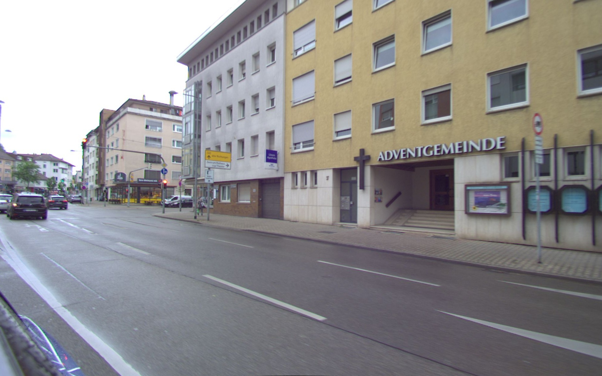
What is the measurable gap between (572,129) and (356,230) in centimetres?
847

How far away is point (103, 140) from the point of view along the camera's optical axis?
6425cm

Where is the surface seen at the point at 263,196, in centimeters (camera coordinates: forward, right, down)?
(2245, -236, 70)

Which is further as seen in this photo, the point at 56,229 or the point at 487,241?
the point at 56,229

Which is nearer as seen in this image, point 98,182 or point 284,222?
point 284,222

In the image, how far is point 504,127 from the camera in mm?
10860

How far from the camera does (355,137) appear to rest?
15.7 m

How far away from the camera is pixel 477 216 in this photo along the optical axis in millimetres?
11419

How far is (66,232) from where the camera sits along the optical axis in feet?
43.8

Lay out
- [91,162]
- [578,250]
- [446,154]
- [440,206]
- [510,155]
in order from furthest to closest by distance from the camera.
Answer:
[91,162] → [440,206] → [446,154] → [510,155] → [578,250]

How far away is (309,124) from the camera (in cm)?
1851

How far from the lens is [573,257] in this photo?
28.1 ft

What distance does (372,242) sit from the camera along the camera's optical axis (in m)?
11.6

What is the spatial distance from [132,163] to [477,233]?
5332 centimetres

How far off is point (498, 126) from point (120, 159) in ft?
189

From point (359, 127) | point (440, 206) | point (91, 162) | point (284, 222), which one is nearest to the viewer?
point (359, 127)

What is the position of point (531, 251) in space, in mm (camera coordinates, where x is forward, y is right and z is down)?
(9357, 7043, 1869)

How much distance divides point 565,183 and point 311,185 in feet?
37.3

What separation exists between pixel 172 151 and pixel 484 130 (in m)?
54.0

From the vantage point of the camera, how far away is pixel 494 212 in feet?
35.7

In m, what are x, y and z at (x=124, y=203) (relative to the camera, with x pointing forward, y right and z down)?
(52.72, -28.88, 2.78)

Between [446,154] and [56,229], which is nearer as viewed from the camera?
[446,154]

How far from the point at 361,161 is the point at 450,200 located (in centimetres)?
880
